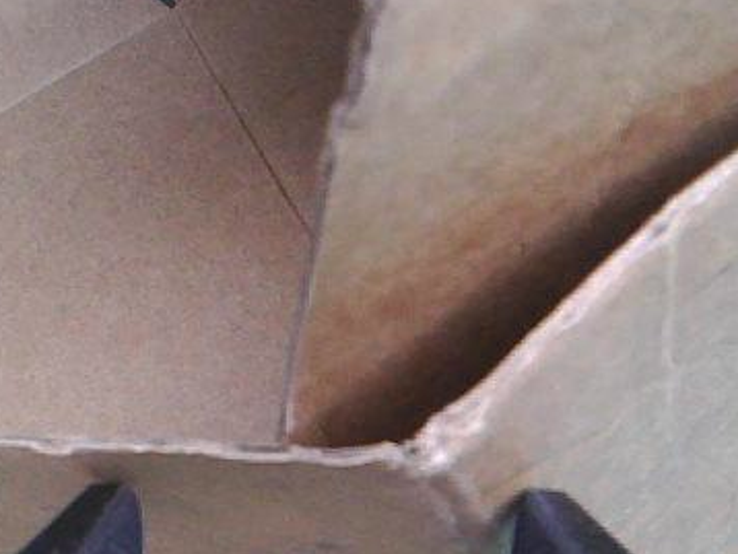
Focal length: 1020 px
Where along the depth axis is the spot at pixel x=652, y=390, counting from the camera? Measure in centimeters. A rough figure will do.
Around 13 cm.
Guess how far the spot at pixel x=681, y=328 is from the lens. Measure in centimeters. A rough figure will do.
Around 13 cm.
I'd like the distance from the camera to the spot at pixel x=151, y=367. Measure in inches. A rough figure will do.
Around 13 in.
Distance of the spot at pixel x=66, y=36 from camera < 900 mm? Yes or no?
Yes.
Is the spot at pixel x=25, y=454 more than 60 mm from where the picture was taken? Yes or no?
Yes.
